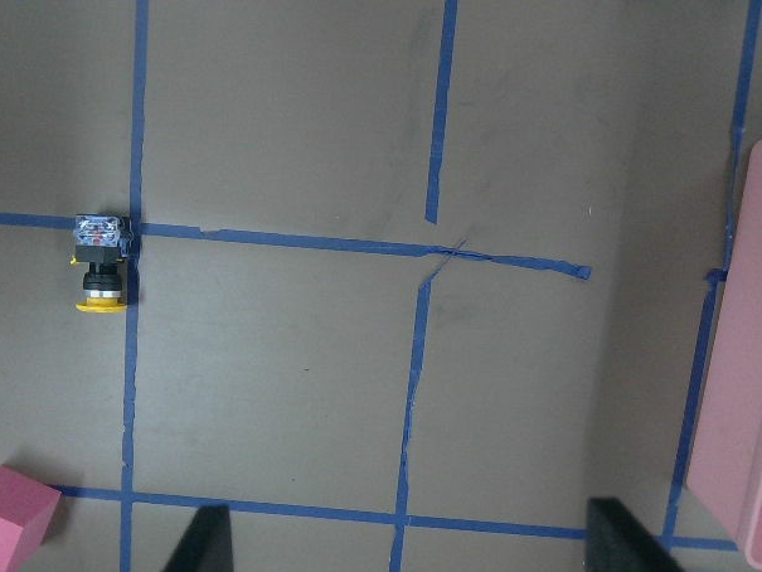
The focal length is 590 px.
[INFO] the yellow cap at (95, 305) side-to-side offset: left: 8.9 inches
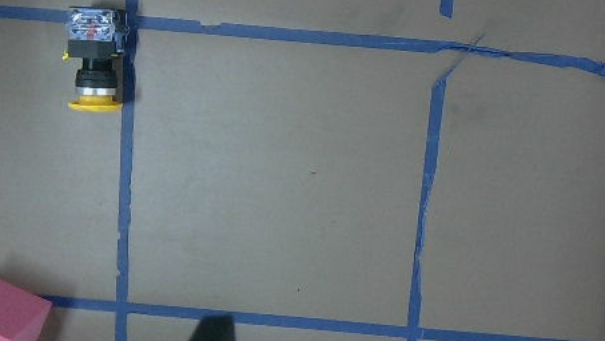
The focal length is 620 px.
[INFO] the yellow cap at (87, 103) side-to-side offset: left: 9.0 inches
